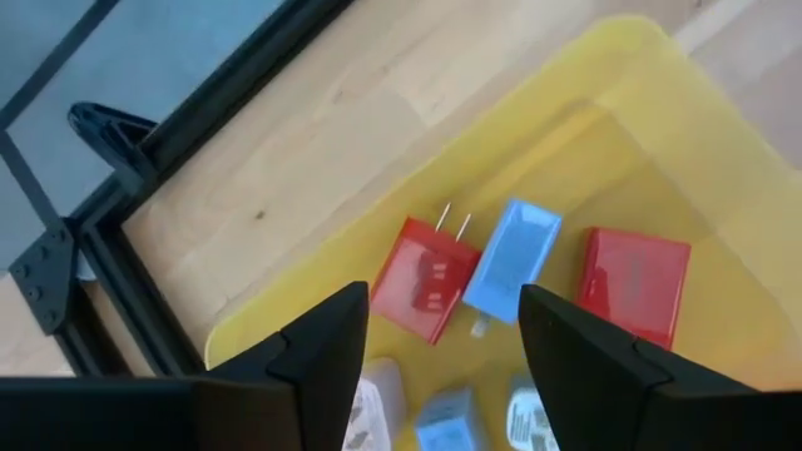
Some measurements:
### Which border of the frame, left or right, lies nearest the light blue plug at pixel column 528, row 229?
right

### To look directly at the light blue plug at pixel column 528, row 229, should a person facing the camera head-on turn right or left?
left

